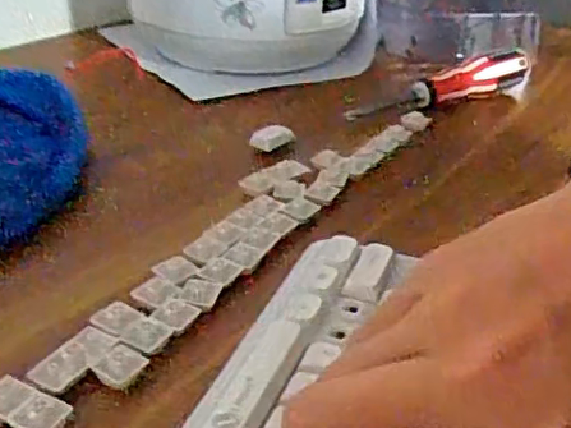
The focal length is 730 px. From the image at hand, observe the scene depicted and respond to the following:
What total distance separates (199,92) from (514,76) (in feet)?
0.880

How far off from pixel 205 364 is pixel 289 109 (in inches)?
11.03

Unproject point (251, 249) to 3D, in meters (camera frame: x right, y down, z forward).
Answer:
(-0.018, 0.019, 0.378)

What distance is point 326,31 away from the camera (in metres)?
0.611

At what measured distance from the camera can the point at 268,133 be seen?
19.53 inches

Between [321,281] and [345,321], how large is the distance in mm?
26

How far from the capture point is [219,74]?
62.2 centimetres

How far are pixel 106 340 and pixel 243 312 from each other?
0.209 feet

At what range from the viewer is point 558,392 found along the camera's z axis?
0.185 meters

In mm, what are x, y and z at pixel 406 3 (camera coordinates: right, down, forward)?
(136, -236, 808)

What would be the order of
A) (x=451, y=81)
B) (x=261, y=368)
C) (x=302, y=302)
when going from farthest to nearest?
(x=451, y=81)
(x=302, y=302)
(x=261, y=368)

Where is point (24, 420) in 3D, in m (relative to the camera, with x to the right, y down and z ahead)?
(-0.097, 0.077, 0.274)

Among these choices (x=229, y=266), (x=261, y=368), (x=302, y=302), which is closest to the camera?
(x=261, y=368)

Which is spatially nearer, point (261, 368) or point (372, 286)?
point (261, 368)

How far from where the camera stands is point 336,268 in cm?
34.7

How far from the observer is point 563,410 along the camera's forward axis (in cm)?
18.4

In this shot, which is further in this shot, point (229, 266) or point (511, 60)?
point (511, 60)

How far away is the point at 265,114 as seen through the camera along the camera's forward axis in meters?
0.537

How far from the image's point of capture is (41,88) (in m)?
0.466

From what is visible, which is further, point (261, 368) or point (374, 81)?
point (374, 81)

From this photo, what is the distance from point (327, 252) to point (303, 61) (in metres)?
0.291

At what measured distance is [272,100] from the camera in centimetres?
55.9

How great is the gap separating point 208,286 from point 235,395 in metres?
0.082
